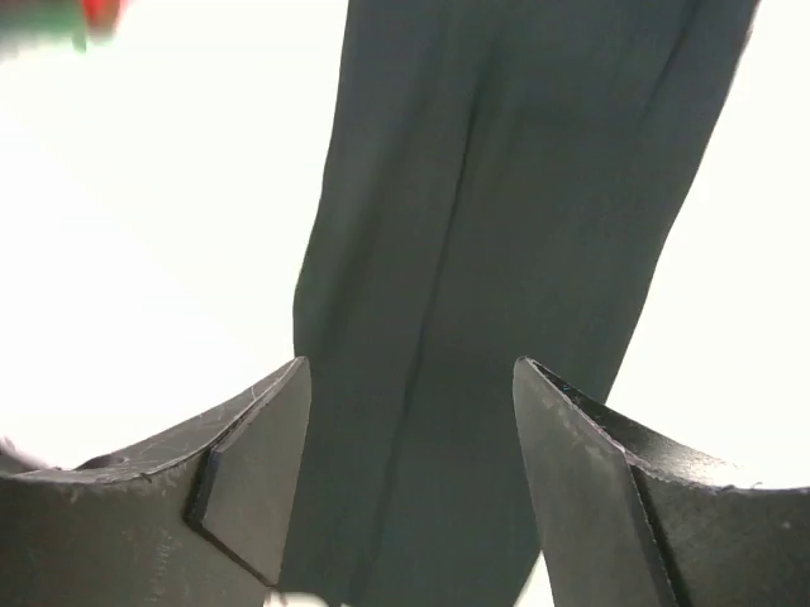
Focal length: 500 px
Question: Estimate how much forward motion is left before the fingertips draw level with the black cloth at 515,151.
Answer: 0.209 m

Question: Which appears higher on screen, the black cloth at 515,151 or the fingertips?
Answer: the black cloth at 515,151

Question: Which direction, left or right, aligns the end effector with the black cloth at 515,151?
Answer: right

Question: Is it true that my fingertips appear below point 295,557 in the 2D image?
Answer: no

